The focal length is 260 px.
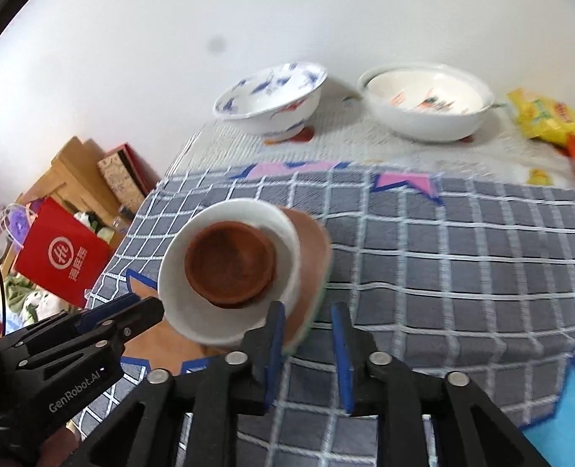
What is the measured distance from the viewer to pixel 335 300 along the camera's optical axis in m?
0.216

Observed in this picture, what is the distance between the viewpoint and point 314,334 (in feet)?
0.650

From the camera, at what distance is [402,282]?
0.679 ft

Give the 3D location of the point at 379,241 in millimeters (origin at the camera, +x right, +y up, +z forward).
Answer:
(89, -7, 238)

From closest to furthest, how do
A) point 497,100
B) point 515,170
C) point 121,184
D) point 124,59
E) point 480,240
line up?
point 480,240 < point 515,170 < point 497,100 < point 124,59 < point 121,184

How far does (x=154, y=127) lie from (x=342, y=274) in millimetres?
608

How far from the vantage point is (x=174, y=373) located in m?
0.218

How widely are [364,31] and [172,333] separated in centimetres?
50.8

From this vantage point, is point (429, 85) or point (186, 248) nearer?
point (186, 248)

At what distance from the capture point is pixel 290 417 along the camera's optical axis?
0.166 m

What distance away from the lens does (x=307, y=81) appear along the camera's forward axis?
384mm

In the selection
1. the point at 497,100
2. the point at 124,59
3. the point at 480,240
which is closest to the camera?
the point at 480,240

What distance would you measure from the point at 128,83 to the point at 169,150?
223 millimetres

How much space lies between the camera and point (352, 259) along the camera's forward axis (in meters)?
0.236

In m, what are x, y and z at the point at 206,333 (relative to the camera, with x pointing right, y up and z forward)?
(-0.060, -0.071, 0.170)

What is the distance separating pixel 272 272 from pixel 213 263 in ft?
0.178

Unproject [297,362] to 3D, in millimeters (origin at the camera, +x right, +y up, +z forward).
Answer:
(6, -103, 187)

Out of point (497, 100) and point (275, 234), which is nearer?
point (275, 234)

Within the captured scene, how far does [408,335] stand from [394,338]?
1.2cm

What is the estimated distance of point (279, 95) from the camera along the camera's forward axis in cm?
42.1

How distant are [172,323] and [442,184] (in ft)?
0.977

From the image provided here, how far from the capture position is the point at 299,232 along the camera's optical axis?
0.225 metres

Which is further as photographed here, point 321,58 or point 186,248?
point 321,58
